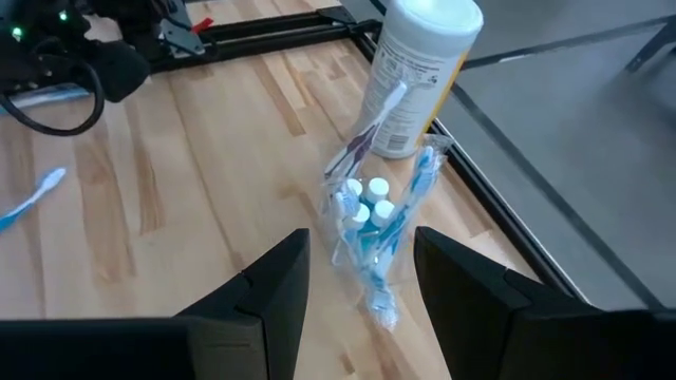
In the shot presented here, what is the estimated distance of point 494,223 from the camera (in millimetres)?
485

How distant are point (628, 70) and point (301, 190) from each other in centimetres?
293.1

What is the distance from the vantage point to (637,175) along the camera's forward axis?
1.821m

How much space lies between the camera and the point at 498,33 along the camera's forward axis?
94.60 inches

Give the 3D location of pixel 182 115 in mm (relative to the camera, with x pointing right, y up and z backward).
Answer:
(-231, 108, -514)

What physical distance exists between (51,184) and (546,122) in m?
2.211

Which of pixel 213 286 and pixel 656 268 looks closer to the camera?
pixel 213 286

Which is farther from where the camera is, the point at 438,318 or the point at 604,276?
the point at 604,276

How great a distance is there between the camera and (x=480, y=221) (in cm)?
48.4

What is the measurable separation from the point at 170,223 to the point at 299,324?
382 millimetres

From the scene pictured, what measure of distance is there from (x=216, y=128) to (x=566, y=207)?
1.715 metres

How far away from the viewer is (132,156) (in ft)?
1.516

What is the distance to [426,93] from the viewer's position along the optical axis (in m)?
0.415

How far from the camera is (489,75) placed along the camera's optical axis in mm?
2116

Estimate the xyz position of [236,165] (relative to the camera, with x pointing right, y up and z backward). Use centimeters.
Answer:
(-13.9, 3.1, -47.8)

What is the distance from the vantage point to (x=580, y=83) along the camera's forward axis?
220.3cm

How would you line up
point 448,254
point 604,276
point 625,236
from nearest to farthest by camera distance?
1. point 448,254
2. point 604,276
3. point 625,236

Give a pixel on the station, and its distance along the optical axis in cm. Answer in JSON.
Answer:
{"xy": [417, 73], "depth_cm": 39.2}
